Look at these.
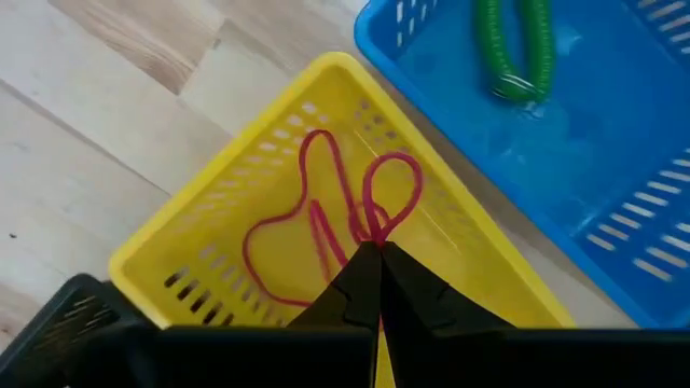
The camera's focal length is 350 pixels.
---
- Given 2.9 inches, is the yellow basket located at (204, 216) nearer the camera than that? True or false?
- false
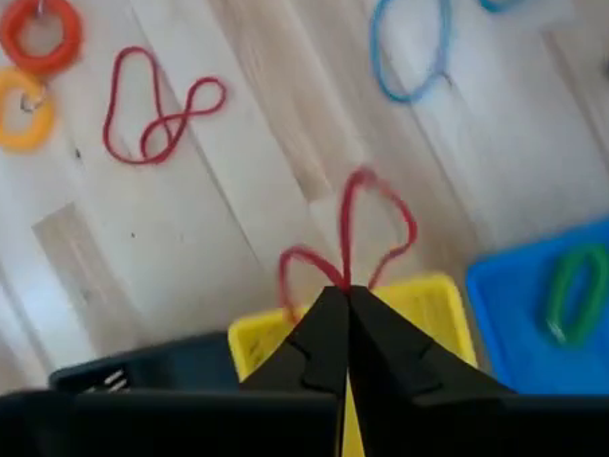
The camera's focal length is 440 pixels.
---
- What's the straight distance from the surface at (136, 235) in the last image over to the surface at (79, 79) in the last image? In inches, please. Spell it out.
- four inches
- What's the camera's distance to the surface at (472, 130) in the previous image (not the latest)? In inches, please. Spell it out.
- seven inches
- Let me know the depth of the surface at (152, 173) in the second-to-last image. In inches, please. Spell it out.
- seven inches
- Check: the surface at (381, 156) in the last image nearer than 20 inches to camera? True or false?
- true
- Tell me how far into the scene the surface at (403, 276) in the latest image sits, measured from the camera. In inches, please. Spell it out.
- ten inches
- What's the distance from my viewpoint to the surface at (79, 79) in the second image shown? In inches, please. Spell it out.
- eleven inches
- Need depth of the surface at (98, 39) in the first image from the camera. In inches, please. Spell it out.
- six inches
